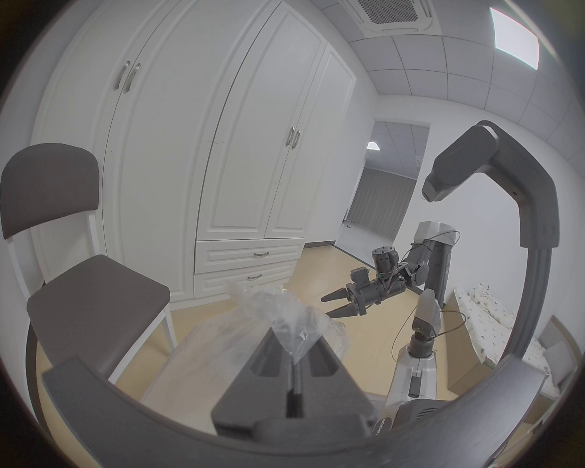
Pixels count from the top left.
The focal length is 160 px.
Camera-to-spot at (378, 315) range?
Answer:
1.198 meters.
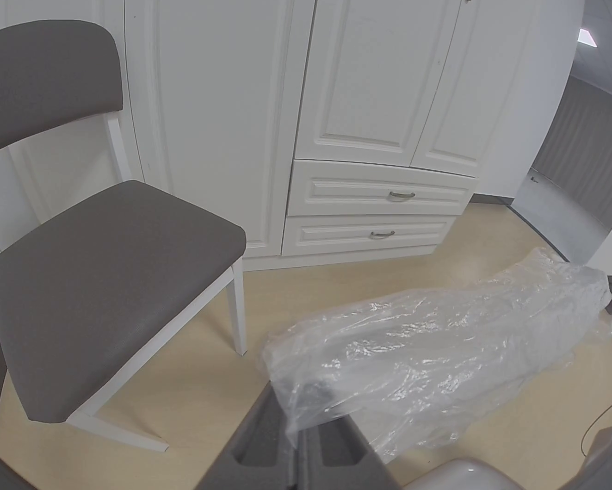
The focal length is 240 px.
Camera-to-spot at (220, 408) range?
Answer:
0.516 meters.
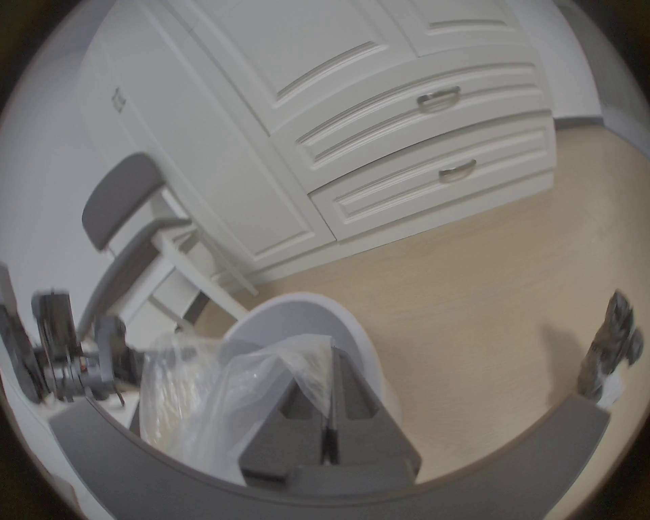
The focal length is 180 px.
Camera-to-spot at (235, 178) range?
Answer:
0.462 meters.
